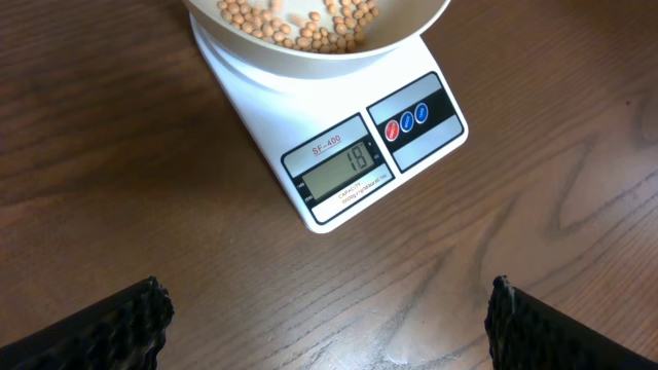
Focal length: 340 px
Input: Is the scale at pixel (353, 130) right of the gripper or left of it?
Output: Right
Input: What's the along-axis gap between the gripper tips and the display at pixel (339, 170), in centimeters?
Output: Approx. 14.4 cm
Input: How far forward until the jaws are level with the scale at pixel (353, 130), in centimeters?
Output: Approx. 16.0 cm
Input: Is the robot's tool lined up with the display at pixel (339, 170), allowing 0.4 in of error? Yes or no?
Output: No
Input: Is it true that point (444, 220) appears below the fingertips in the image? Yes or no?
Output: No
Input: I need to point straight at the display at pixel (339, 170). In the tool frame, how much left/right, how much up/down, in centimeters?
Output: 0.6 cm to the right, then 2.1 cm down
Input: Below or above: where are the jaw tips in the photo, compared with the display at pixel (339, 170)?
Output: Below
